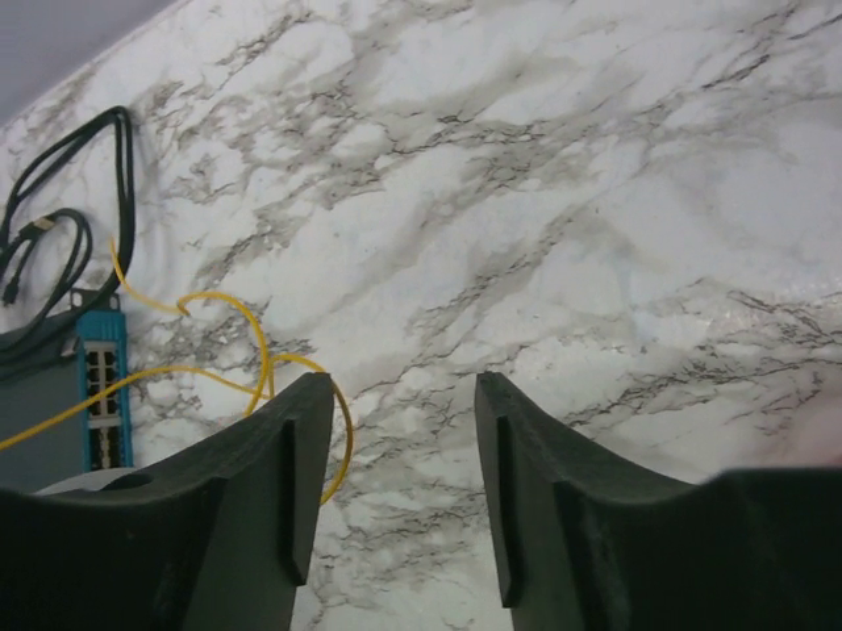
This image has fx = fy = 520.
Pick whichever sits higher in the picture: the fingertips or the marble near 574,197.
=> the marble near 574,197
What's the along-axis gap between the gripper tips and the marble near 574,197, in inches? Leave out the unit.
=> 6.2
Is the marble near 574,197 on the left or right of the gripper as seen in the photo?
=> right
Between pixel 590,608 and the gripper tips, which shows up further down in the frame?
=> pixel 590,608
